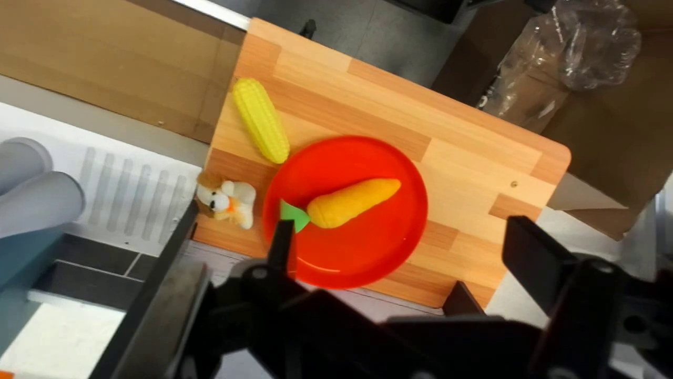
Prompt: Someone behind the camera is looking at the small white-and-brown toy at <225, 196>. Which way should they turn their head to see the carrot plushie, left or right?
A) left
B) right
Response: B)

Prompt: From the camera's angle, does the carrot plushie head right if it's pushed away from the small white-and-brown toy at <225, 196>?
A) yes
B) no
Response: A)

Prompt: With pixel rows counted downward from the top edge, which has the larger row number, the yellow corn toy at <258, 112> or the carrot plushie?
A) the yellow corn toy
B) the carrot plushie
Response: B)

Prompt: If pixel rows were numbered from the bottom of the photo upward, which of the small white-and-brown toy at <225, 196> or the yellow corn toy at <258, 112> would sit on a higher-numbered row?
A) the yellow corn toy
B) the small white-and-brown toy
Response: A)

